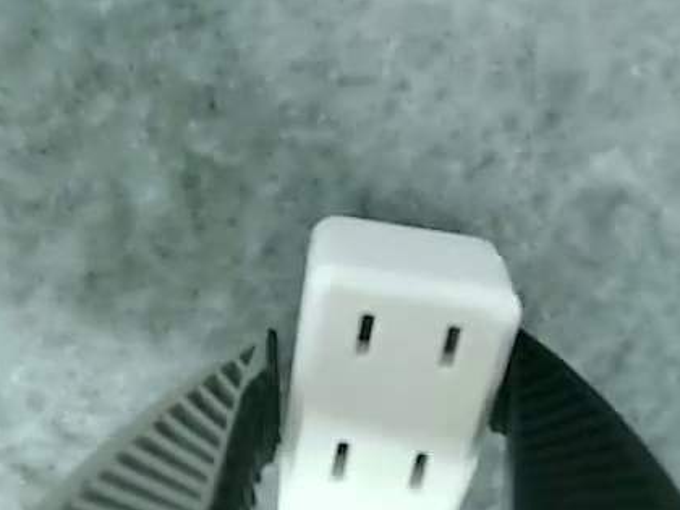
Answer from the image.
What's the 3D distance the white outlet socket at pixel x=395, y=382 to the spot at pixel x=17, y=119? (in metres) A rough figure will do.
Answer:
Roughly 0.07 metres
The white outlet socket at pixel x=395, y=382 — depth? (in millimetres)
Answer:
Roughly 104 millimetres
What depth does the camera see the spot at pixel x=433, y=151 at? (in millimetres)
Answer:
Roughly 111 millimetres
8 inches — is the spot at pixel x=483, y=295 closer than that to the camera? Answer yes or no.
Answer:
Yes
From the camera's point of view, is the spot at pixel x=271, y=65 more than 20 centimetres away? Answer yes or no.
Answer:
No
